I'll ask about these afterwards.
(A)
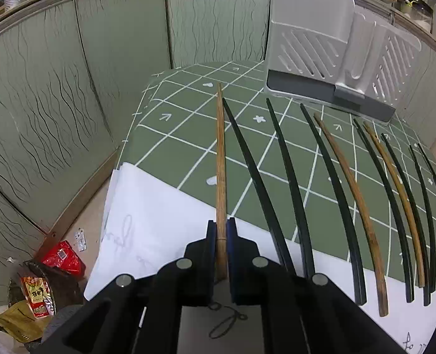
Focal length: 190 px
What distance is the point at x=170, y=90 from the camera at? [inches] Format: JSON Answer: {"value_in": 10.0}
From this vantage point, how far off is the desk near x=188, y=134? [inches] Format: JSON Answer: {"value_in": 7.6}
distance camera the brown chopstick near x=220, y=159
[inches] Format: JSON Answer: {"value_in": 6.7}
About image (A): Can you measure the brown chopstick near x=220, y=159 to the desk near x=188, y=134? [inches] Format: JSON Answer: {"value_in": 1.9}
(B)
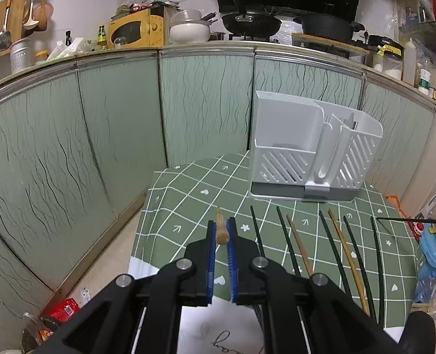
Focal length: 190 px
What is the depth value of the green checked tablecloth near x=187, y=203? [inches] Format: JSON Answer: {"value_in": 13.4}
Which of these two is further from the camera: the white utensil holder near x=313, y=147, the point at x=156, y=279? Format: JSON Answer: {"value": "white utensil holder near x=313, y=147"}
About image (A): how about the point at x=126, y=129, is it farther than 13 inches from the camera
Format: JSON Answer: {"value": true}
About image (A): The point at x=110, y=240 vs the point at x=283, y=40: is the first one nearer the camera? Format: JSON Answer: {"value": true}
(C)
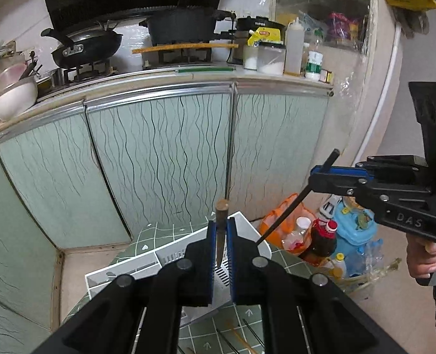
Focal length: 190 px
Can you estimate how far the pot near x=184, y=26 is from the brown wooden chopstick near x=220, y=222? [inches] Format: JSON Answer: {"value_in": 29.6}
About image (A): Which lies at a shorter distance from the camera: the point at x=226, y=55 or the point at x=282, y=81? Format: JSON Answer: {"value": "point at x=282, y=81"}
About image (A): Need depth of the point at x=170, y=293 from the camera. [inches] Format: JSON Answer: {"value_in": 2.2}
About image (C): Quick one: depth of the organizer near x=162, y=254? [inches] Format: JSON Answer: {"value_in": 9.2}
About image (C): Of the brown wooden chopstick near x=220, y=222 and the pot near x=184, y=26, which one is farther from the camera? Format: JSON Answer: {"value": "pot"}
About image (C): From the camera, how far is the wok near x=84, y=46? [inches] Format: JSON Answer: {"value_in": 17.1}
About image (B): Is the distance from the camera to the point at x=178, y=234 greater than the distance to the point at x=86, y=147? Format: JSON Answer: {"value": false}
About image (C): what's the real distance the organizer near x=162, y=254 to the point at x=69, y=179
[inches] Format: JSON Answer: {"value_in": 21.6}
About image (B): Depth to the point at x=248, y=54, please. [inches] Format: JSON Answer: {"value_in": 25.4}
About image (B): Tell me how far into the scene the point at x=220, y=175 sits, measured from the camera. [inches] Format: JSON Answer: {"value_in": 16.5}
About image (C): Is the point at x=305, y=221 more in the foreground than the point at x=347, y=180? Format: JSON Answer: {"value": false}
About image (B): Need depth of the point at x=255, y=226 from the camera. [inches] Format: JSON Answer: {"value_in": 11.9}
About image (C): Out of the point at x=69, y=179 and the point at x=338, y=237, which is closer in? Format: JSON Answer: {"value": "point at x=69, y=179"}
